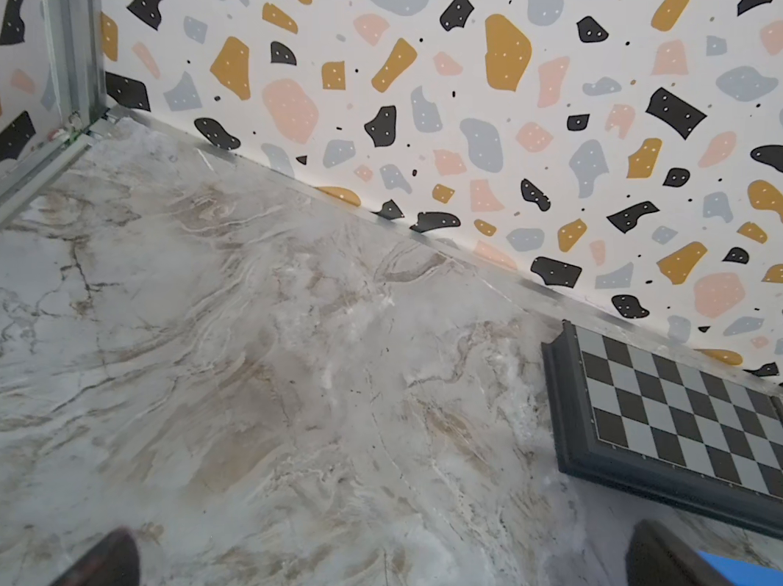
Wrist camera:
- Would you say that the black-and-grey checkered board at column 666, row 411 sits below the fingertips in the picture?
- No.
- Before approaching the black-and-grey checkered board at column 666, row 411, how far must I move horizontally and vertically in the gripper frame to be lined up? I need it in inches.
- To line the gripper up with the black-and-grey checkered board at column 666, row 411 in its own frame, it should move 9.9 in to the right and 8.0 in down.
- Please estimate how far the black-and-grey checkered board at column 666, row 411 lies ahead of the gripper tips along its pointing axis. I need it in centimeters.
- Only counting the approach direction, the black-and-grey checkered board at column 666, row 411 is forward of the fingertip plane by 26.9 cm.
